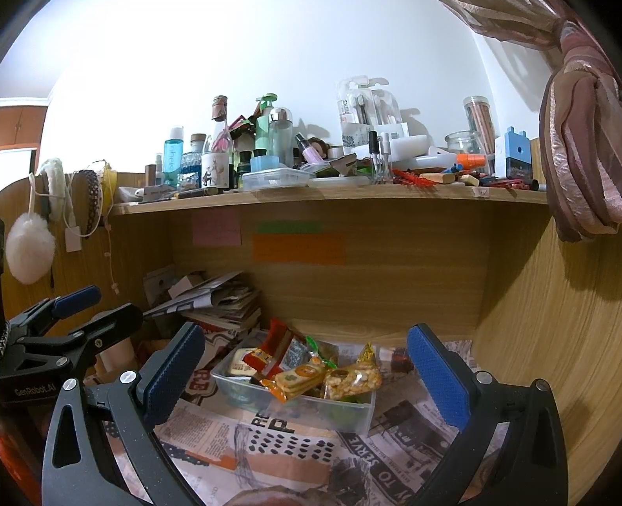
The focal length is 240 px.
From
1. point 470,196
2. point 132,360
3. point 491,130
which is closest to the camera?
point 470,196

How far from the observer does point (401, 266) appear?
46.6cm

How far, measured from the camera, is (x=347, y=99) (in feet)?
1.252

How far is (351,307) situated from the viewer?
20.09 inches

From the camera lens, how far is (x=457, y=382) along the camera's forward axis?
62mm

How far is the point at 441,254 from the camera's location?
0.438m

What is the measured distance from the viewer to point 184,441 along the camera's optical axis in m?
0.237

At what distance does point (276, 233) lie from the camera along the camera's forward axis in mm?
517

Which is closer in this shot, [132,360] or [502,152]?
[502,152]

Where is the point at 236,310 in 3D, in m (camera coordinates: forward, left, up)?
(0.466, 0.151, -0.116)

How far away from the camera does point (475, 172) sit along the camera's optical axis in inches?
9.44

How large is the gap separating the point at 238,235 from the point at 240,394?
13.61 inches

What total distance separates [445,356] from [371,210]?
405 millimetres

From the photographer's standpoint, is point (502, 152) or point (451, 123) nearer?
point (502, 152)

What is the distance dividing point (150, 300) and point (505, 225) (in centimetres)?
79.5

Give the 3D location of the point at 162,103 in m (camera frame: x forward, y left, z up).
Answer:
(0.537, 0.454, 0.466)

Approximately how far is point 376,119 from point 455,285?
1.204 ft

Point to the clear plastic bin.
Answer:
[353,414]
